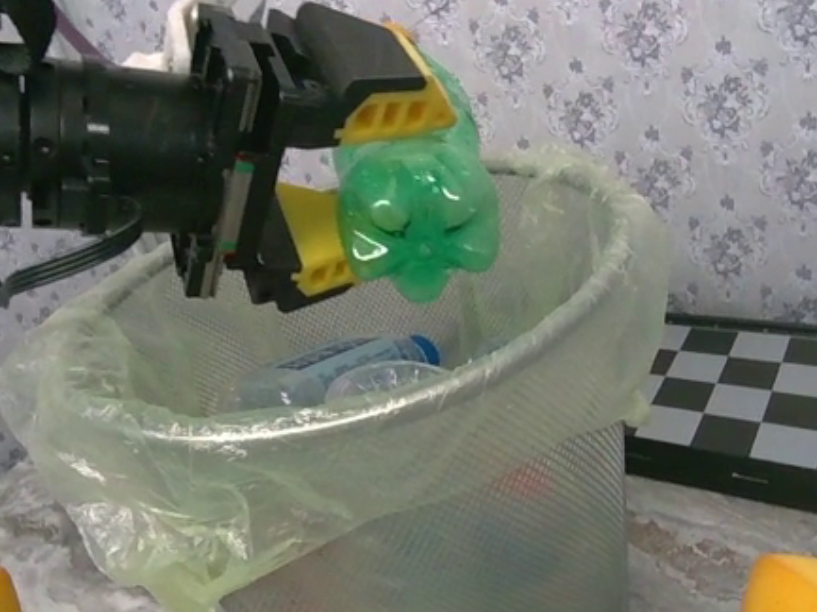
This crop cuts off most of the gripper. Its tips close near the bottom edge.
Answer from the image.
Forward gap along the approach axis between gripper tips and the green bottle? Roughly 19cm.
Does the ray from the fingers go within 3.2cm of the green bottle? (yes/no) yes
